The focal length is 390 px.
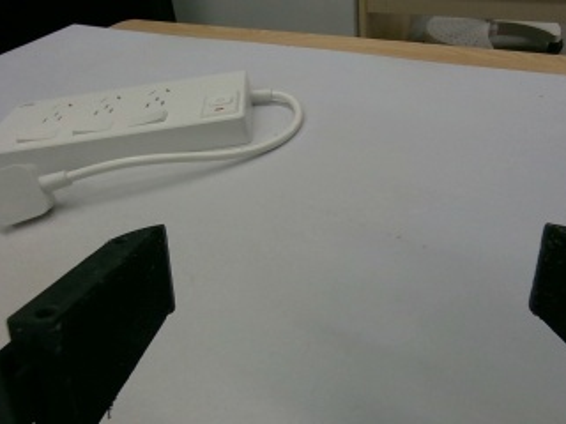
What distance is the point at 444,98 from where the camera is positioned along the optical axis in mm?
315

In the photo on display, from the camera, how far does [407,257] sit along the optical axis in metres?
0.20

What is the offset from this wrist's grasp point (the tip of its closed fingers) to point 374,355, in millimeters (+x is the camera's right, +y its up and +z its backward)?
(22, -57, -56)

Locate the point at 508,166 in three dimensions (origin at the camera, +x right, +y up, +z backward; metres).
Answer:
(0.149, 0.030, -0.241)

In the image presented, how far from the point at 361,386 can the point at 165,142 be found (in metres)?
0.23

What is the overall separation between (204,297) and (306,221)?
0.07m

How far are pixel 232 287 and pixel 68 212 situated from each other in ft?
0.49

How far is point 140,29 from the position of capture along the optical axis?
0.65m

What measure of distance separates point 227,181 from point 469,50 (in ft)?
1.10

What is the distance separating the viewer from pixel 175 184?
286 mm

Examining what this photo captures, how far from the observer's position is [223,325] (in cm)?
19.2

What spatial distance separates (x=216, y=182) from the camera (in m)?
0.28

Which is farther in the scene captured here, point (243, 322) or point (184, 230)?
point (184, 230)

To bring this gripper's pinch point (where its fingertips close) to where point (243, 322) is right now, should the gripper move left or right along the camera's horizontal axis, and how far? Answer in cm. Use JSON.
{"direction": "left", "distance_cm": 3.8}

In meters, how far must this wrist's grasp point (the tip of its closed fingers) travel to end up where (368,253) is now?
0.10

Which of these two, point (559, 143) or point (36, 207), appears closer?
point (559, 143)

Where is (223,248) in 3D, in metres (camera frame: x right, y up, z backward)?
(-0.034, -0.021, -0.230)

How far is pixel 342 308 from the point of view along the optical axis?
0.615 feet

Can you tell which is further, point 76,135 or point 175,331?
point 76,135

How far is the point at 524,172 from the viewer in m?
0.23

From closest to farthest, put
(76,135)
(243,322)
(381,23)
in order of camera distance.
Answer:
(243,322)
(76,135)
(381,23)

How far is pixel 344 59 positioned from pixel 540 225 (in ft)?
0.90

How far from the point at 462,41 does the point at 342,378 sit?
1.80 meters

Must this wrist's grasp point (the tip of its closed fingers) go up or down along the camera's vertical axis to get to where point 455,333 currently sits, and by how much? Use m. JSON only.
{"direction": "down", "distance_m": 0.048}

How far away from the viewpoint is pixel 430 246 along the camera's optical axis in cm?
20.5

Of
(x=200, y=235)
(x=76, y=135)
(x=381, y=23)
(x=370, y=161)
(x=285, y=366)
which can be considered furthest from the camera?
(x=381, y=23)

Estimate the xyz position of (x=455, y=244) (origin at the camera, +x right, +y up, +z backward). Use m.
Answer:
(0.094, -0.018, -0.203)
